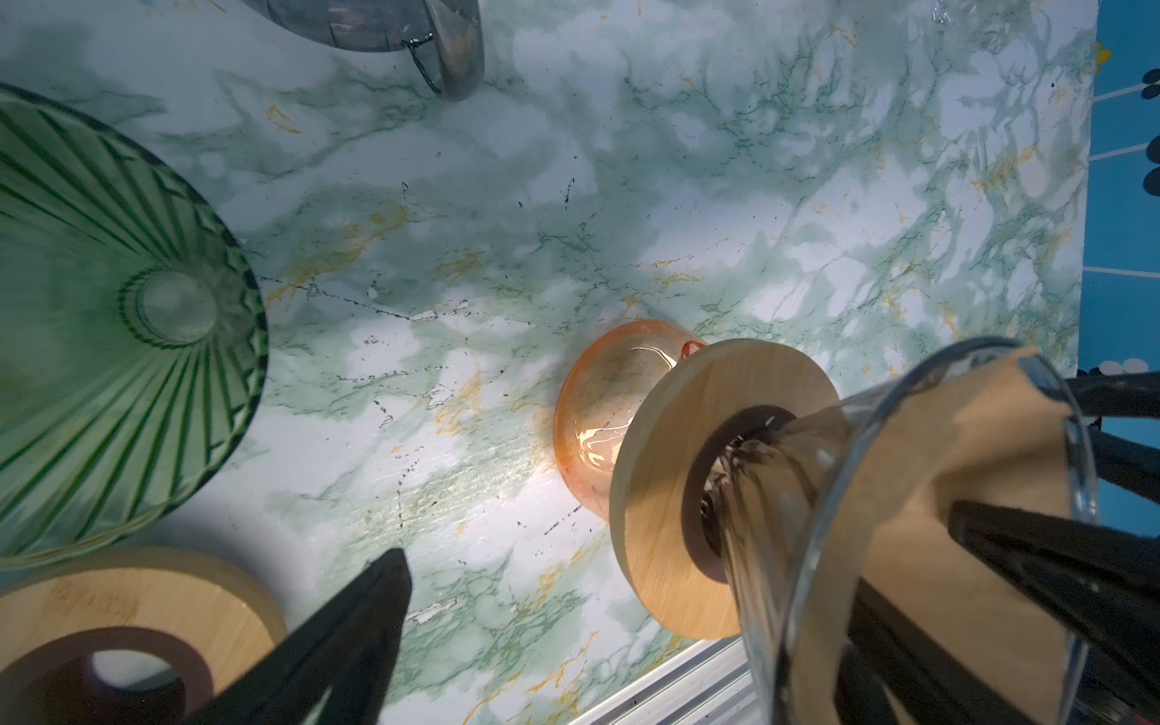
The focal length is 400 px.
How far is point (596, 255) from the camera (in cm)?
21.5
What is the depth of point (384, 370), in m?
0.18
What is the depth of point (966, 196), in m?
0.34
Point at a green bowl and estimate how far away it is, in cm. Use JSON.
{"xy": [130, 313], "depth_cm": 14.5}
